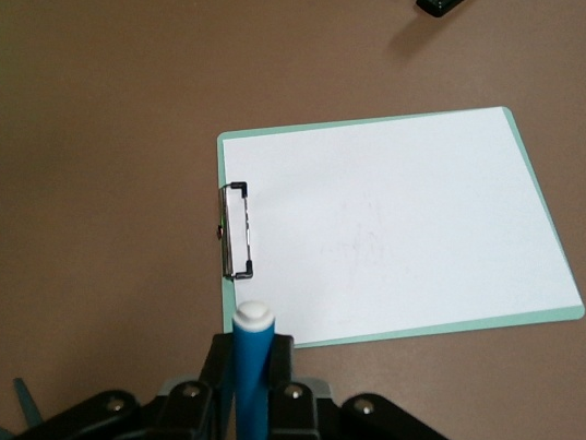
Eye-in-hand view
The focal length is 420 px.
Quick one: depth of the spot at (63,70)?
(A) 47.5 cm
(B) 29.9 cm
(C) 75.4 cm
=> A
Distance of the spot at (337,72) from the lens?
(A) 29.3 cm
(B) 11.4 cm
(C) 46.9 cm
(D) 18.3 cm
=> C
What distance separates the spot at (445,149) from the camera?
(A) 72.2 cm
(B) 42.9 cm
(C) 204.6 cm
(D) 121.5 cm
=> B
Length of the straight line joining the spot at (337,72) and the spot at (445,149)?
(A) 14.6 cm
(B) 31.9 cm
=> A
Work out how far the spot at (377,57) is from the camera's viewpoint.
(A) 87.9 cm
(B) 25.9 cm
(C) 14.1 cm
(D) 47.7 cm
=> D
